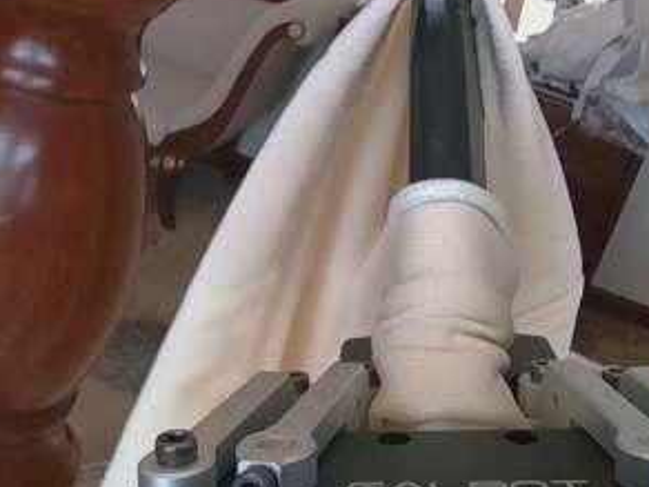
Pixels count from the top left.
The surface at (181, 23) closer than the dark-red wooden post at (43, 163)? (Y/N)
N.
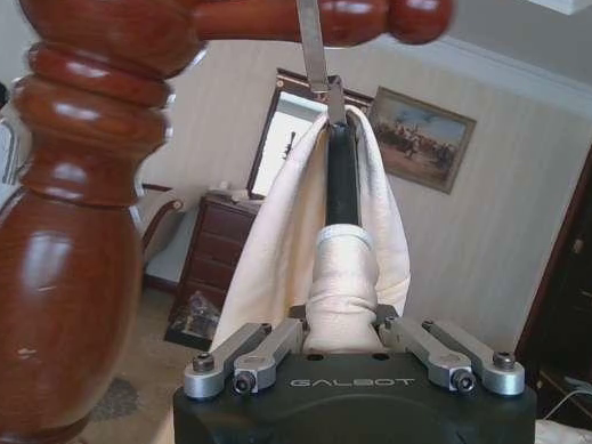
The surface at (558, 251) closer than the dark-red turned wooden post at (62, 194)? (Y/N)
N.
